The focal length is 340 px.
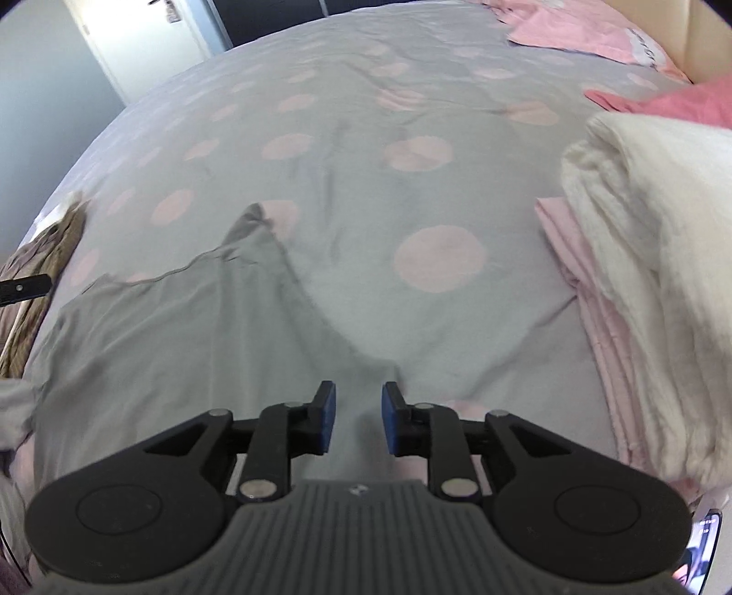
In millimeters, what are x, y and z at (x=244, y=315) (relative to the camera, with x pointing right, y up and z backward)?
(-96, -5, -270)

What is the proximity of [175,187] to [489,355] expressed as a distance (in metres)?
0.468

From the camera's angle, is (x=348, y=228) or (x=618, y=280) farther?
(x=348, y=228)

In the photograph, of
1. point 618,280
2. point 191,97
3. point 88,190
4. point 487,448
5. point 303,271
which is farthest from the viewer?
point 191,97

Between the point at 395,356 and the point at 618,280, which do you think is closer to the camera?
the point at 618,280

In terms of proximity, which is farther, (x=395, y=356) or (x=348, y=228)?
(x=348, y=228)

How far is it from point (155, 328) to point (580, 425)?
35.2 centimetres

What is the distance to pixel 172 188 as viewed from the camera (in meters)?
0.433

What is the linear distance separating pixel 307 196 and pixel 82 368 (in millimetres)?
316

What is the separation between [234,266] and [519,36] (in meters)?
0.728

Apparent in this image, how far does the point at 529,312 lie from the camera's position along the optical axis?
0.214m

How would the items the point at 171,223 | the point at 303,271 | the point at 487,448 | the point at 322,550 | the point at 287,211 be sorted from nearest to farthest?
the point at 322,550 → the point at 487,448 → the point at 303,271 → the point at 287,211 → the point at 171,223

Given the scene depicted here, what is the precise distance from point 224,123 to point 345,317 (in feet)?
1.629

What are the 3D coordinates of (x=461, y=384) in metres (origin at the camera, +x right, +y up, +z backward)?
(0.062, -0.047, -0.202)

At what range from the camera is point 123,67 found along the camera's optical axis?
1.584m

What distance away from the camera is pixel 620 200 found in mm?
136

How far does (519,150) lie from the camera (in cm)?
30.7

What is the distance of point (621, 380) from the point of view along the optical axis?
0.157 m

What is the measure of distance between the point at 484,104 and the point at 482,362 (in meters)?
0.355

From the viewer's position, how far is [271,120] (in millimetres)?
471

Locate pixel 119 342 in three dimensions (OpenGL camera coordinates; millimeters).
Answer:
(-246, -34, -285)

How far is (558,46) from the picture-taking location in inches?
18.13

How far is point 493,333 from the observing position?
21.4cm
